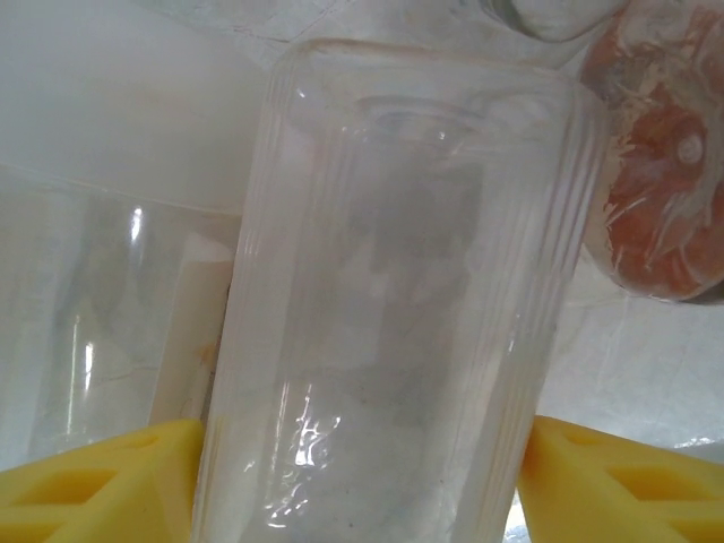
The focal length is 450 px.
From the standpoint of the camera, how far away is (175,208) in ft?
0.439

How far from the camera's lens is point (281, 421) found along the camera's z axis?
81mm

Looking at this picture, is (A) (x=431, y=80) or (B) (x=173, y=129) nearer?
(A) (x=431, y=80)

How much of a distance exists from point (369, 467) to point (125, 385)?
0.323 ft

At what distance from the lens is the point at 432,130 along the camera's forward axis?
7.4 cm

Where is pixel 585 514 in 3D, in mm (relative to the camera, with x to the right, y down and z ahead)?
(35, 36, 66)

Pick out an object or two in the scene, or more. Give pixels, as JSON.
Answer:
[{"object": "clear ribbed bottle", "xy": [396, 260]}]

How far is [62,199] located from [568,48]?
0.153 meters

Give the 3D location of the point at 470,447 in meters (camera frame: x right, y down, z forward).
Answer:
(0.021, 0.031, 0.079)

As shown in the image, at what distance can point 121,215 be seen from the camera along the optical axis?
5.37 inches

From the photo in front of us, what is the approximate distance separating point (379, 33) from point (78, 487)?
123 millimetres

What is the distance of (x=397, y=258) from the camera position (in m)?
0.076

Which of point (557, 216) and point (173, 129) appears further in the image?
point (173, 129)

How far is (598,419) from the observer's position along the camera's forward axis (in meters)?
0.124

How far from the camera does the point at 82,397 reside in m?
0.145

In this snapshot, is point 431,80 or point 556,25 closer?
point 431,80

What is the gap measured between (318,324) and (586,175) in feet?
0.167

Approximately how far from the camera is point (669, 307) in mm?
118
